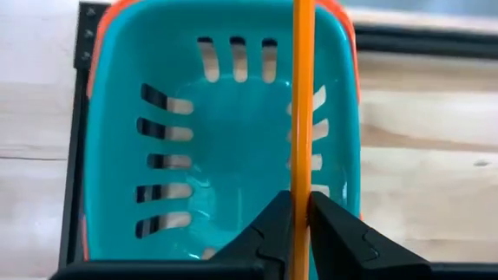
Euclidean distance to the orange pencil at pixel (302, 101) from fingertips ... 41 mm
